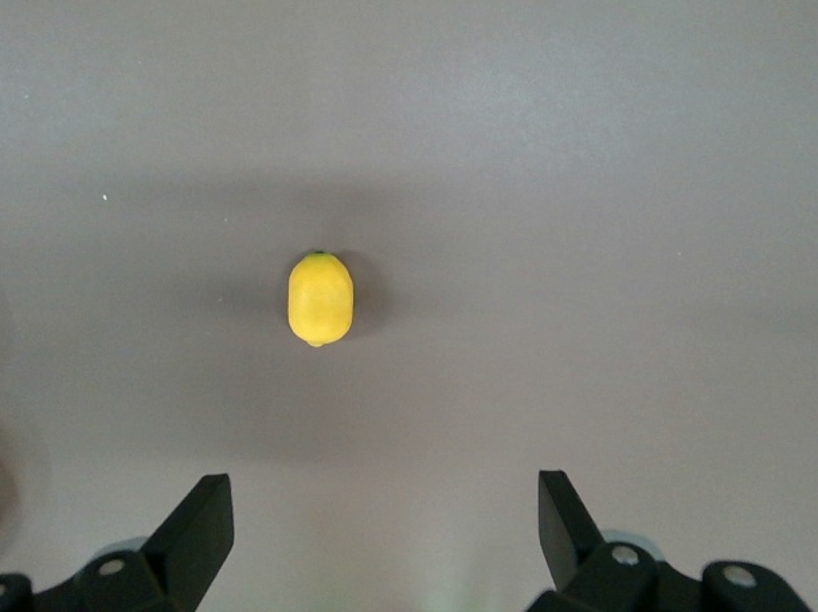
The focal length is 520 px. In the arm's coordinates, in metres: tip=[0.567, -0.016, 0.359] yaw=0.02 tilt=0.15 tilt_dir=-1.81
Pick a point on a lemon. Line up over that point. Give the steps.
Lemon: at (319, 283)
Where the gripper would land: (418, 257)
Error right in the picture ≈ -0.088 m
Error up in the picture ≈ -0.012 m
Picture right, in the arm's axes = (cos(yaw), sin(yaw)) = (cos(0.02), sin(0.02)) = (1.000, 0.020)
Picture up, in the arm's axes = (-sin(yaw), cos(yaw)) = (-0.020, 1.000)
Move = error right * picture right + error up * picture up = -0.088 * (1.000, 0.020) + (-0.012) * (-0.020, 1.000) = (-0.088, -0.014) m
New position = tip + move = (0.567, -0.016) + (-0.088, -0.014) = (0.479, -0.030) m
Distance to move = sqrt((-0.088)^2 + (-0.014)^2) = 0.089 m
Lined up already (within 0.02 m)? 0.089 >= 0.02, so no
